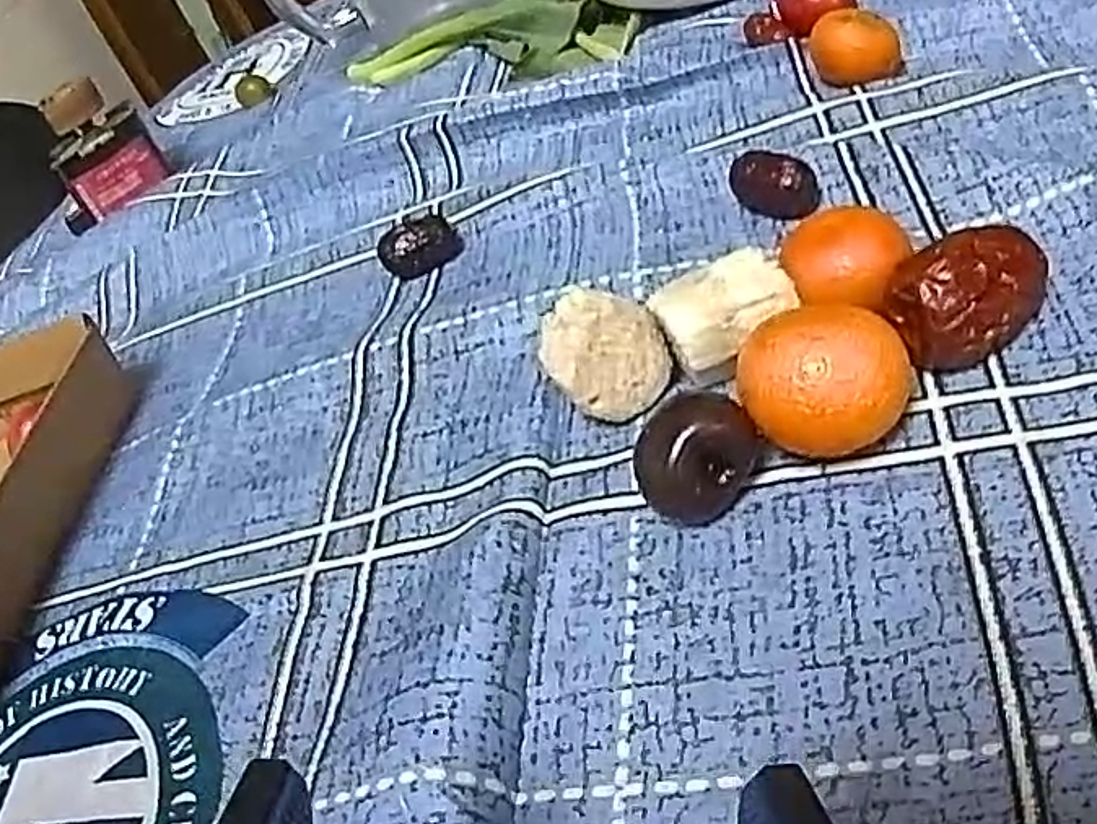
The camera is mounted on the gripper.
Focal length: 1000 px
<question>Which side of the frame, right or left, is free of the wrinkled red date at <970, 292>?</question>
<answer>Left.</answer>
<question>Coming at the dark plum at <694, 455> from the side opposite the wrinkled red date at <970, 292>: is that the right or left in the camera image?</question>
<answer>Left.</answer>
